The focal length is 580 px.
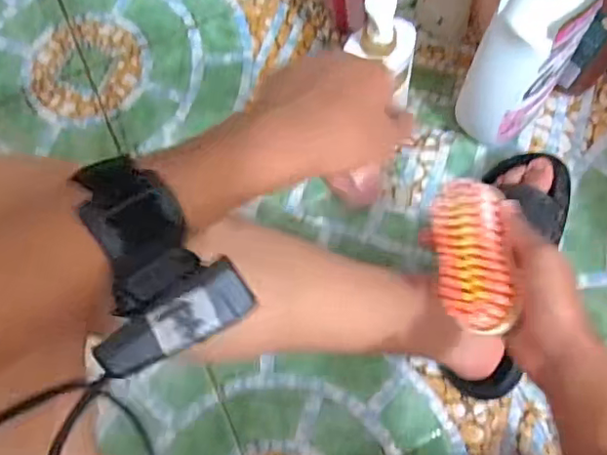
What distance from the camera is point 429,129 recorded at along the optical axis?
71.7cm

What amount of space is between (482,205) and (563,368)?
131mm

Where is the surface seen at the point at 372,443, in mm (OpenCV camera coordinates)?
(75, 229, 633)

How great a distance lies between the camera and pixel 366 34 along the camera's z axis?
0.56 metres

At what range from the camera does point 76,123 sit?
76.5 cm

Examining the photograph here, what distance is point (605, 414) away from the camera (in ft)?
1.08

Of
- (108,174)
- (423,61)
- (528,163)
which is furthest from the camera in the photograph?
(423,61)

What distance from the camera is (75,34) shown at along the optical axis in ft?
2.62

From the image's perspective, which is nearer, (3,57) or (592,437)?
(592,437)

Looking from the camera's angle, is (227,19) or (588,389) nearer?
(588,389)

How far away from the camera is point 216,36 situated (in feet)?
2.54

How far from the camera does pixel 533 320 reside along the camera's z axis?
385mm

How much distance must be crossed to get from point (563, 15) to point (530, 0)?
1.27 inches

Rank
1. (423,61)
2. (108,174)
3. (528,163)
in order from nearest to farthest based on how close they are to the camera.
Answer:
(108,174), (528,163), (423,61)

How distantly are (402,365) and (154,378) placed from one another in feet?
0.89

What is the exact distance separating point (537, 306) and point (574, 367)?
4.8 centimetres

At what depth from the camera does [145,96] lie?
769mm

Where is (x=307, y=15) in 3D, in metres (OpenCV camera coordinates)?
(0.007, -0.287, 0.776)

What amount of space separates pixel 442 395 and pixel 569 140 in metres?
0.35

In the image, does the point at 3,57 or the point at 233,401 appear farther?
the point at 3,57

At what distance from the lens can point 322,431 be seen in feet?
2.11

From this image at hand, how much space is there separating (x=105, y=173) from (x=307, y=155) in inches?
3.69

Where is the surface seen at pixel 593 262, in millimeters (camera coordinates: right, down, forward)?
(339, 41, 653)
